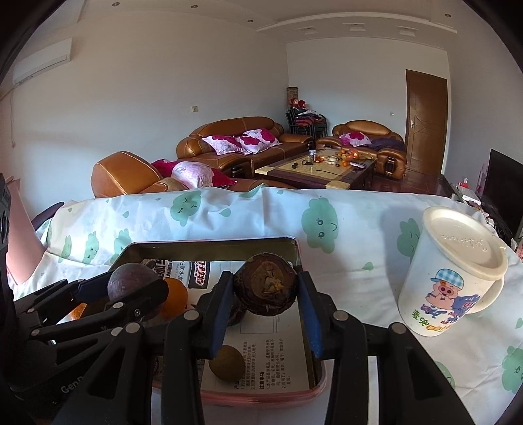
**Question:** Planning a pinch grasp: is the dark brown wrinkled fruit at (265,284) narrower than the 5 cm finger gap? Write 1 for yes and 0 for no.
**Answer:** 1

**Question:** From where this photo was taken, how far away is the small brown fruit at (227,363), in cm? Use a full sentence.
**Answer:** The small brown fruit at (227,363) has a depth from the camera of 11.4 cm.

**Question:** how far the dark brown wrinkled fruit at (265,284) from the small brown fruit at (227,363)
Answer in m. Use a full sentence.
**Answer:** The distance separating the dark brown wrinkled fruit at (265,284) and the small brown fruit at (227,363) is roughly 0.069 m.

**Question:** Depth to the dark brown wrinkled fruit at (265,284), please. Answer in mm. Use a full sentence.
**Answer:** The dark brown wrinkled fruit at (265,284) sits 106 mm from the camera.

